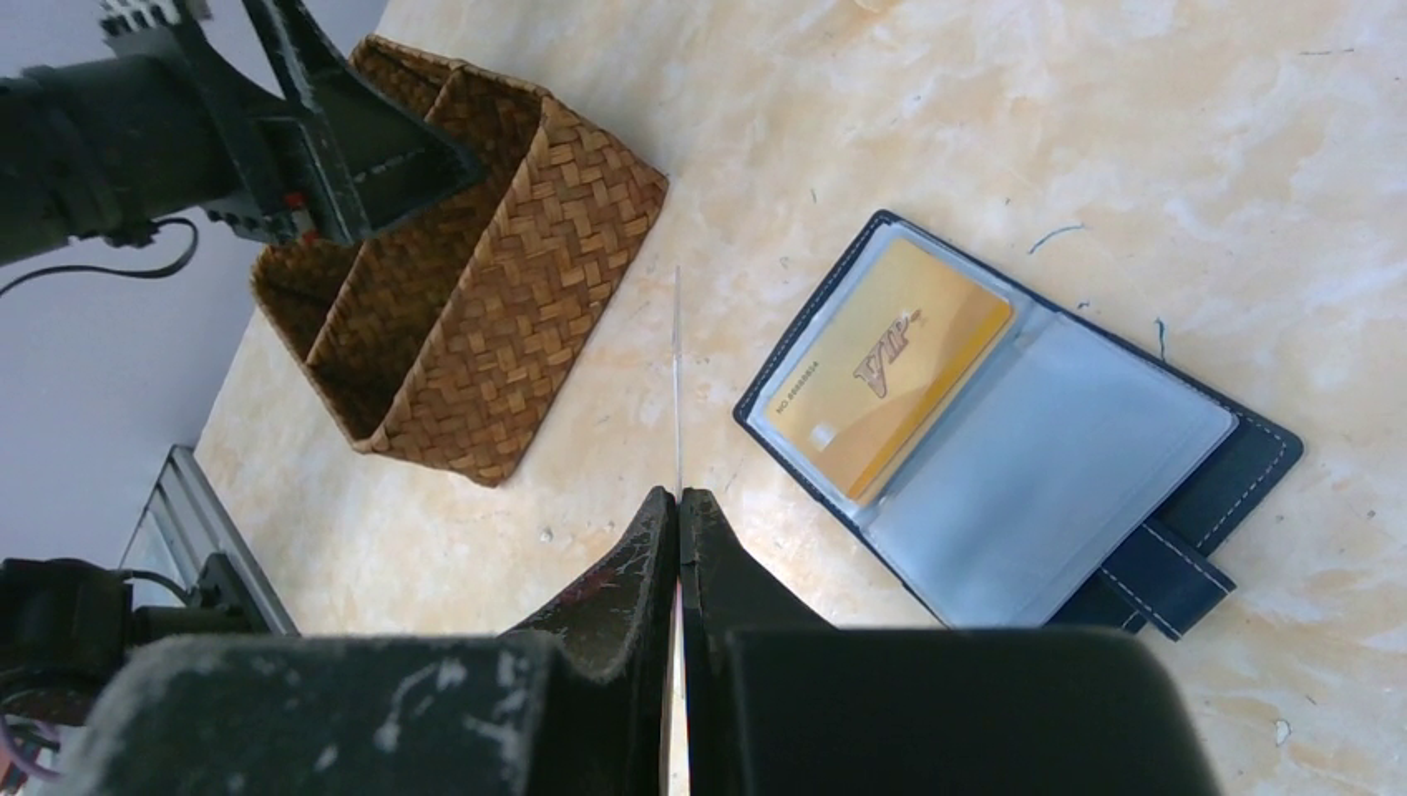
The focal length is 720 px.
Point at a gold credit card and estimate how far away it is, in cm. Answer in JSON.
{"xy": [911, 332], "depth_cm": 25.5}
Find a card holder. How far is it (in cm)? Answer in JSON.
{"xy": [1155, 584], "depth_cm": 18.9}
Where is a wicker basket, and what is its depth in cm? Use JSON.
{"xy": [389, 322], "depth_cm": 41.6}
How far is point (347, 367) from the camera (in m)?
0.410
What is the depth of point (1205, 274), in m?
0.214
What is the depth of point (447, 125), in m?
0.389
